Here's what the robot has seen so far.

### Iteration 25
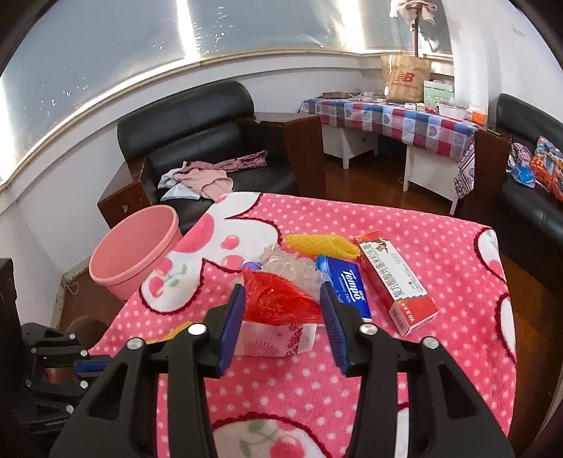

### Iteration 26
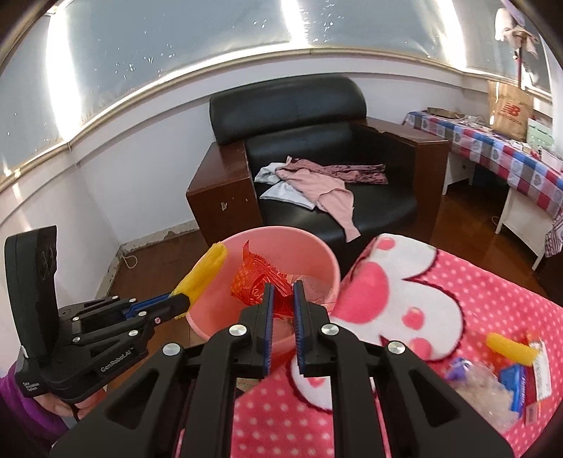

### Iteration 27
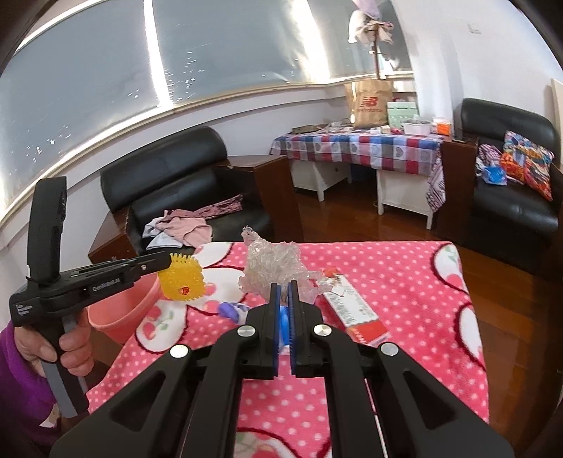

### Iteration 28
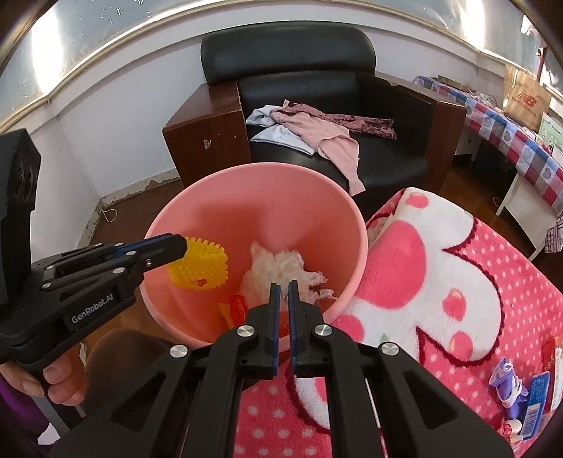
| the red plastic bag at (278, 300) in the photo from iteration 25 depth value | 13.6 cm. |
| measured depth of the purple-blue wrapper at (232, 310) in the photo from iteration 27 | 28.2 cm. |
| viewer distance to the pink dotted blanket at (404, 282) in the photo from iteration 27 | 27.6 cm. |
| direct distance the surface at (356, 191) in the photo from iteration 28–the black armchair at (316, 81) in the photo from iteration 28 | 59.3 cm. |
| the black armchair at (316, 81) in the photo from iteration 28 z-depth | 76.6 cm. |
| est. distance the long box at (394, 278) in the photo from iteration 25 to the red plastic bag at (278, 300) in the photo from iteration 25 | 14.6 cm. |
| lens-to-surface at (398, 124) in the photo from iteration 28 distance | 64.4 cm. |
